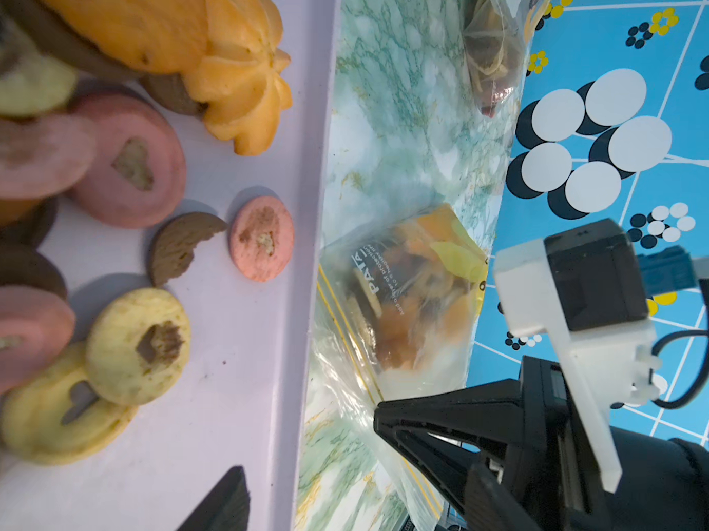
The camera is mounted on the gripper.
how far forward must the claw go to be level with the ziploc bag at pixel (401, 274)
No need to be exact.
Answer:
The ziploc bag at pixel (401, 274) is 14 cm ahead.
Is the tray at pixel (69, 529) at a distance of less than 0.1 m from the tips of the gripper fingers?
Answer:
yes
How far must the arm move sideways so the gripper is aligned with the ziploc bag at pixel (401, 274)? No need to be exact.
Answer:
3 cm to the right.
